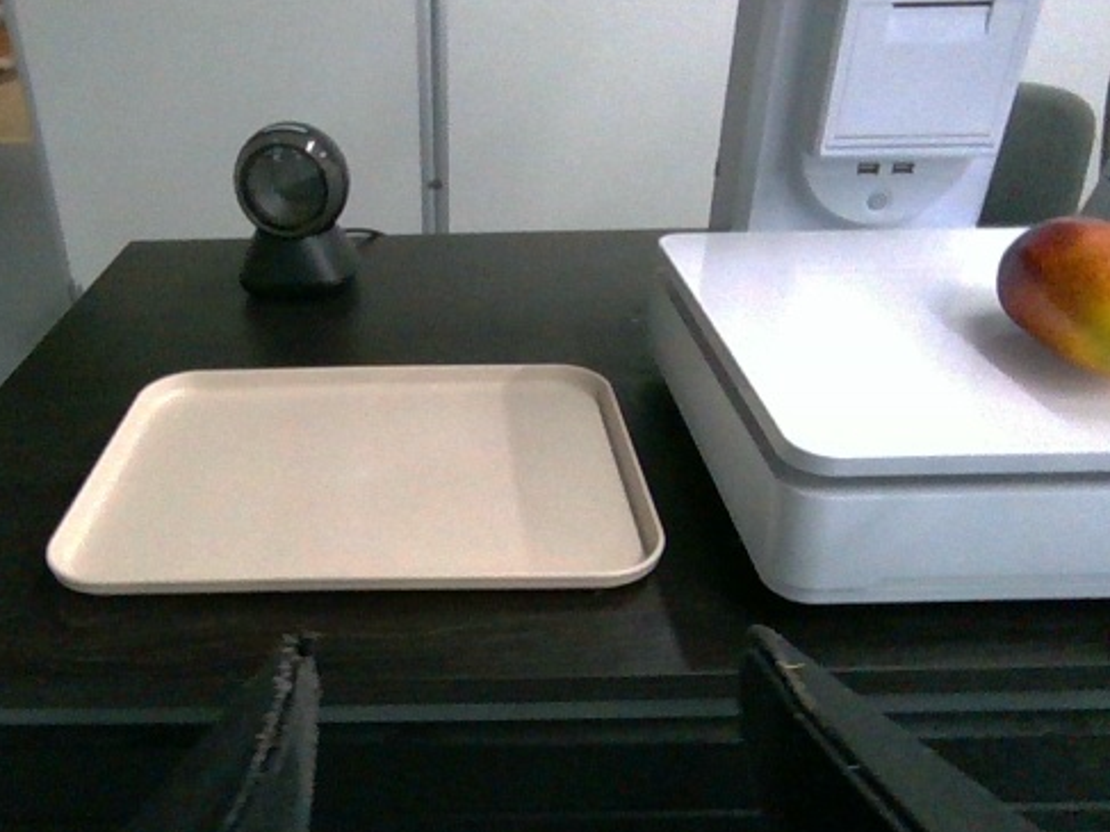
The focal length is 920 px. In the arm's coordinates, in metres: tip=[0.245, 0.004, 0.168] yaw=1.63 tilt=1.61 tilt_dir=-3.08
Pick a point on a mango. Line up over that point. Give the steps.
Mango: pixel (1074, 270)
Spot straight below the gripper: below the image
Error right in the image ≈ 0.273 m
Error up in the image ≈ 0.314 m
Image right, in the arm's axes = (cos(yaw), sin(yaw)) = (cos(1.63), sin(1.63)) = (-0.059, 0.998)
Image up, in the arm's axes = (-sin(yaw), cos(yaw)) = (-0.998, -0.059)
Move = error right · image right + error up · image up = 0.273 · (-0.059, 0.998) + 0.314 · (-0.998, -0.059) = (-0.329, 0.254) m
Target = tip + move = (0.245, 0.004) + (-0.329, 0.254) = (-0.084, 0.258) m
Distance to move = √((-0.329)² + 0.254²) = 0.416 m
Lined up already (within 0.02 m)? 0.416 ≥ 0.02, so no
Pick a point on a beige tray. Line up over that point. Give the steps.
Beige tray: pixel (274, 479)
Spot straight below the gripper: below the image
Error right in the image ≈ -0.102 m
Error up in the image ≈ 0.369 m
Image right, in the arm's axes = (cos(yaw), sin(yaw)) = (cos(1.63), sin(1.63)) = (-0.059, 0.998)
Image up, in the arm's axes = (-sin(yaw), cos(yaw)) = (-0.998, -0.059)
Move = error right · image right + error up · image up = -0.102 · (-0.059, 0.998) + 0.369 · (-0.998, -0.059) = (-0.362, -0.124) m
Target = tip + move = (0.245, 0.004) + (-0.362, -0.124) = (-0.117, -0.120) m
Distance to move = √((-0.362)² + (-0.124)²) = 0.383 m
Lined up already (within 0.02 m)? 0.383 ≥ 0.02, so no
